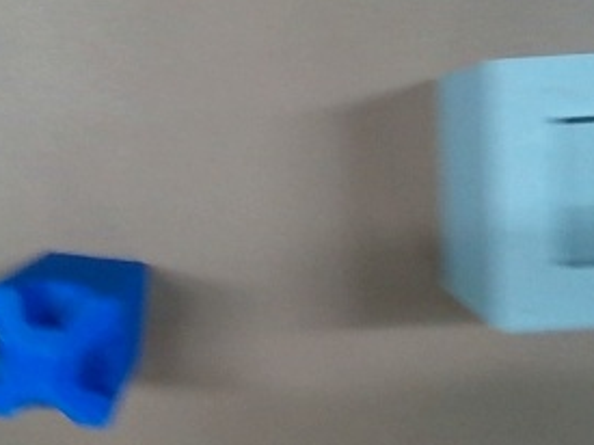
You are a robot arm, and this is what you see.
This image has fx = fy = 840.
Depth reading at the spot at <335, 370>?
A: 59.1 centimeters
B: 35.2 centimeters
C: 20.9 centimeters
B
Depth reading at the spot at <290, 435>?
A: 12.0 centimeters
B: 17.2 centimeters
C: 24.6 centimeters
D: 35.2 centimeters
D
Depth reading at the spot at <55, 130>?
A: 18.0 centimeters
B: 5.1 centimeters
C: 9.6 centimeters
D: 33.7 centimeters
D
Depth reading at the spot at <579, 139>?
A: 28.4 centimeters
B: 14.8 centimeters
A
